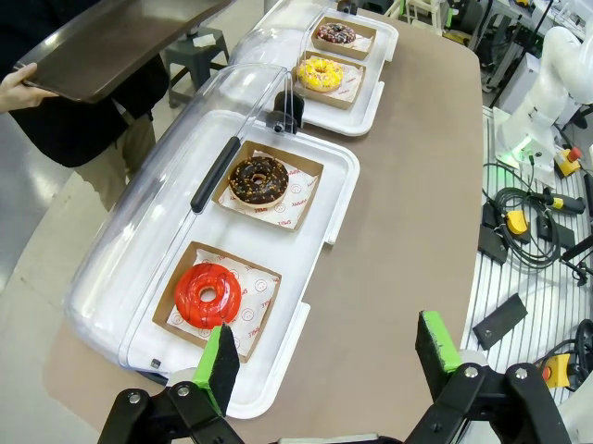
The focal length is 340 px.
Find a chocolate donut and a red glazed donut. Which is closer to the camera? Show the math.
Chocolate donut: at (258, 180), depth ≈ 51.9 cm
Red glazed donut: at (205, 277), depth ≈ 44.0 cm
Comparison: 44.0 < 51.9
Closer to the camera: red glazed donut
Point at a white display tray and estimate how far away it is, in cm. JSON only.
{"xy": [289, 253], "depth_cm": 50.7}
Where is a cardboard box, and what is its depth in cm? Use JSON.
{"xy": [186, 263], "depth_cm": 46.1}
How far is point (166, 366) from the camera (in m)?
0.389
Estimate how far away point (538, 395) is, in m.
0.076
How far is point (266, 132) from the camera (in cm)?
60.3
